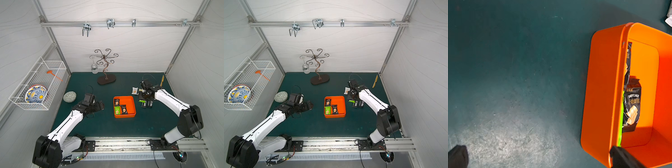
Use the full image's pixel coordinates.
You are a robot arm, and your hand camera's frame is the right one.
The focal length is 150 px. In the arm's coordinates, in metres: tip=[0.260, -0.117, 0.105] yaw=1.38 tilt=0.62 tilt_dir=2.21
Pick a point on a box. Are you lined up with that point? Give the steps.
Box: pixel (601, 84)
Where the gripper would land if lowered straight down: (505, 114)
Error right in the picture ≈ 0.122 m
Error up in the picture ≈ 0.031 m
Picture right, in the arm's axes = (cos(yaw), sin(yaw)) = (cos(1.38), sin(1.38)) = (0.190, 0.982)
Picture up, in the arm's axes = (-sin(yaw), cos(yaw)) = (-0.982, 0.190)
Move = error right × picture right + error up × picture up = 0.122 × (0.190, 0.982) + 0.031 × (-0.982, 0.190) = (-0.007, 0.126) m
New position = tip + move = (0.260, -0.117) + (-0.007, 0.126) = (0.253, 0.009) m
Distance to move = √((-0.007)² + 0.126²) = 0.126 m
Lined up (within 0.02 m)? 0.126 ≥ 0.02, so no
